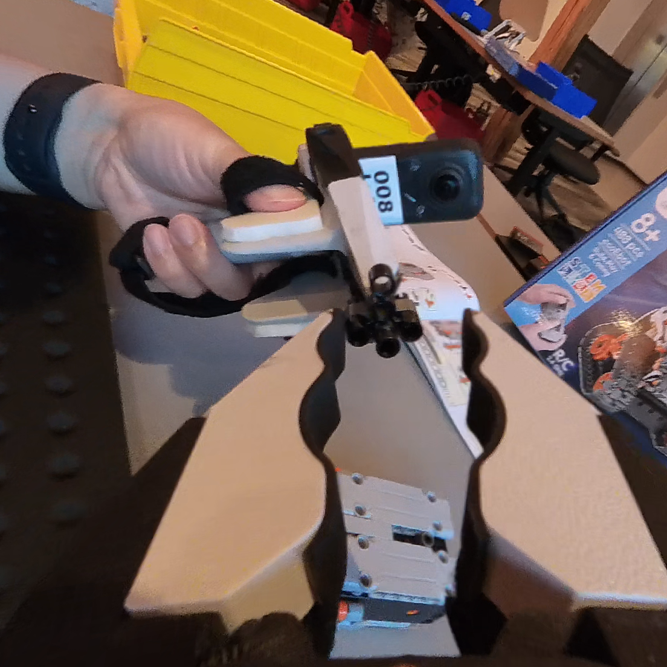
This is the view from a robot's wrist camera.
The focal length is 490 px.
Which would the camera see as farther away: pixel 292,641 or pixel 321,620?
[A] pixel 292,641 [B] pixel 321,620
B
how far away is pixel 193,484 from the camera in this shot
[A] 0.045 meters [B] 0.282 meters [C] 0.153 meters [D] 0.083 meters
D
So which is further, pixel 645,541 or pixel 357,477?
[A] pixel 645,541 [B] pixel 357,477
B
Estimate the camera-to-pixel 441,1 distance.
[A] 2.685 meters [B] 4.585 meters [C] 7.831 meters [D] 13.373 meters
A
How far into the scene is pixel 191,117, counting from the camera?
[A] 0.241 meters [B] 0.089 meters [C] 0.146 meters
A
